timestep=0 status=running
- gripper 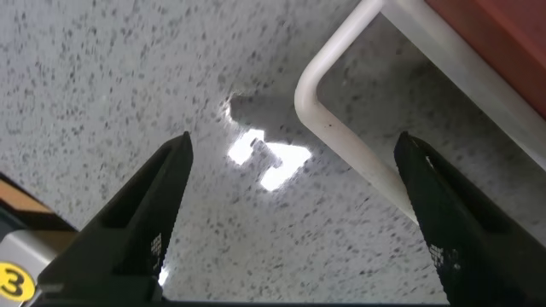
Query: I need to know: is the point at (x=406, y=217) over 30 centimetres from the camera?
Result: Nope
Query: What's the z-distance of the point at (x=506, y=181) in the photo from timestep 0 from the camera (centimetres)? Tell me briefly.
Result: 14 centimetres, roughly.
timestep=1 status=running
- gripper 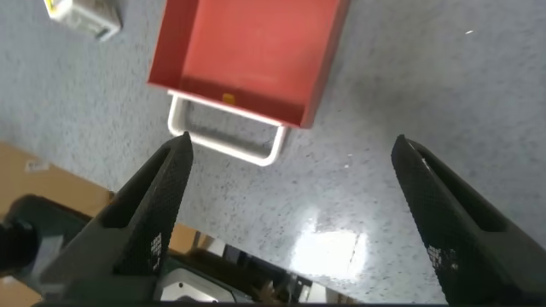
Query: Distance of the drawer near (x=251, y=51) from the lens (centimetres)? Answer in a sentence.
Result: I'd estimate 35 centimetres.
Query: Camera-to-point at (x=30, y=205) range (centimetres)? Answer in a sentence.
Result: I'd estimate 50 centimetres.
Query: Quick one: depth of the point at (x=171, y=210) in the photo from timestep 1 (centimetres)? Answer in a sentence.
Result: The point at (x=171, y=210) in the photo from timestep 1 sits about 10 centimetres away.
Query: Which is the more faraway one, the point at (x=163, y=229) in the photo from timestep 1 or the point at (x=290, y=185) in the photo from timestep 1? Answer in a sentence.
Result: The point at (x=290, y=185) in the photo from timestep 1 is further.
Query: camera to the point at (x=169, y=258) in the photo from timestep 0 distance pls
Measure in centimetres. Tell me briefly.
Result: Estimated at 21 centimetres.
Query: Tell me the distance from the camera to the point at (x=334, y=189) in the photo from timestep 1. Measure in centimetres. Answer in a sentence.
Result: The camera is 33 centimetres from the point at (x=334, y=189) in the photo from timestep 1.
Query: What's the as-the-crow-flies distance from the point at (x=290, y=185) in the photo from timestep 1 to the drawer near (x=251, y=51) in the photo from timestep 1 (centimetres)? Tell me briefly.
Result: Looks like 18 centimetres.
